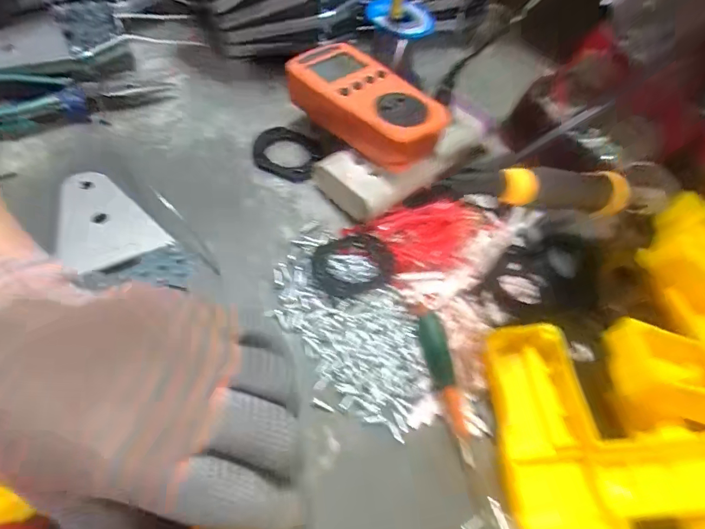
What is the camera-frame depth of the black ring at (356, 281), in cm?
28.9
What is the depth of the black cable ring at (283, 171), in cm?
35.0
